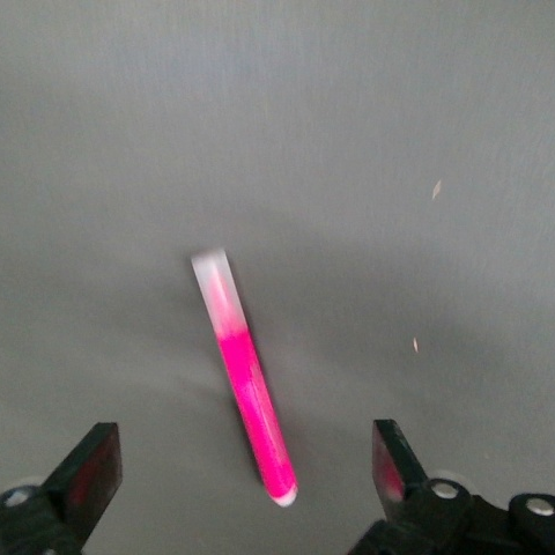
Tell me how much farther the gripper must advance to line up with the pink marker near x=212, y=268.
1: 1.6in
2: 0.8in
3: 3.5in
1
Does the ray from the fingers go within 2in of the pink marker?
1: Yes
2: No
2
